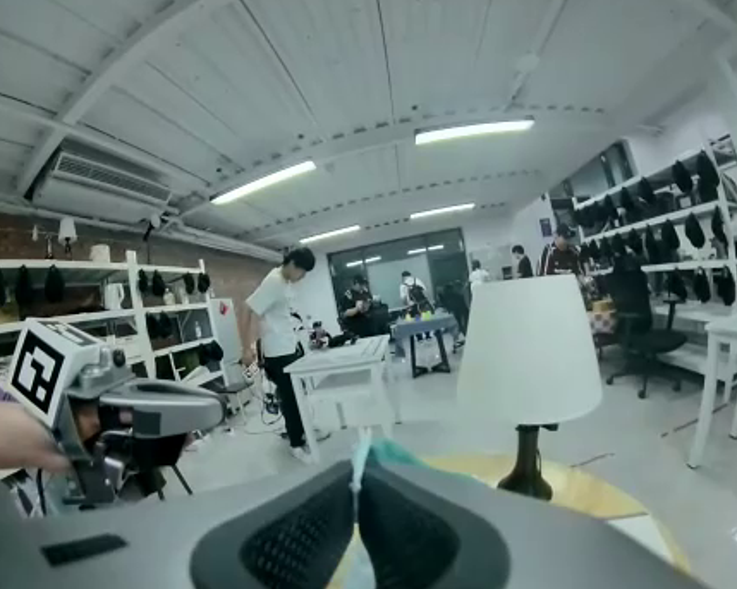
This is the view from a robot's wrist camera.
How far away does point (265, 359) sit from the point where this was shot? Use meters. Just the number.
1.71

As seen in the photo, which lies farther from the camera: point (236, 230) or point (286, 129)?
point (236, 230)

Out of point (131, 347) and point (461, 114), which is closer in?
point (131, 347)

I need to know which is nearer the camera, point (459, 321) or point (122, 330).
point (122, 330)

